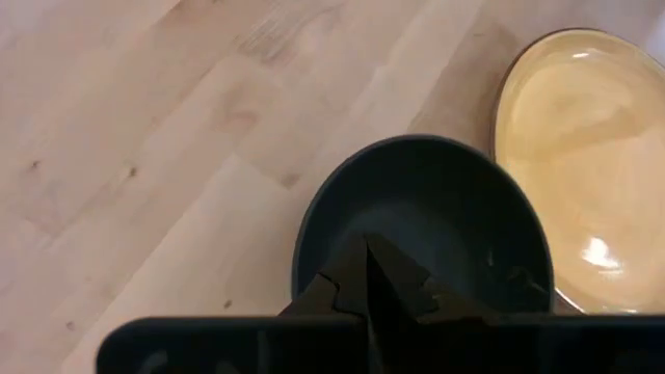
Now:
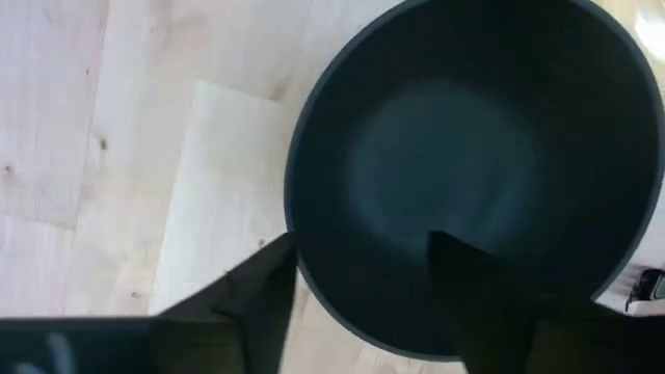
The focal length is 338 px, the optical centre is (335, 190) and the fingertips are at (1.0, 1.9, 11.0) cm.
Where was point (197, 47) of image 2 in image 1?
[242, 133]
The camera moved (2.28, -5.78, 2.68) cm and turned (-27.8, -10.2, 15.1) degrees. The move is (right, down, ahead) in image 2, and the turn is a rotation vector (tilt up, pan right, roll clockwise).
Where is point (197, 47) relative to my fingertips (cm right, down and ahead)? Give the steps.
In image 1: (242, 133)
Lens distortion: small
Without the rotation = (242, 133) rotated by (27.8, 10.2, -15.1) degrees = (255, -33)
Disparity in y = -33 - 47 = -80 px
Pixels from centre = -33 - 190 = -223 px
Depth = (focal length × move down - pixels from centre × move ahead) / disparity = (338 × (-5.78) - (-223) × 2.68) / (-80) = (-1953.64 - (-597.64)) / (-80) = -1356 / (-80) = 16.9 cm
Right of the camera = (x - centre x) × depth / focal length = (197 - 335) × 16.9 / 338 = -6.9 cm
Down from the camera = (y - centre y) × depth / focal length = (47 - 190) × 16.9 / 338 = -7.1 cm
From the fingertips = (right, down, depth) - fingertips = (-6.9, -7.1, 16.9) - (1.0, 1.9, 11.0) = (-7.9, -9.0, 5.9) cm
Between the fingers? no
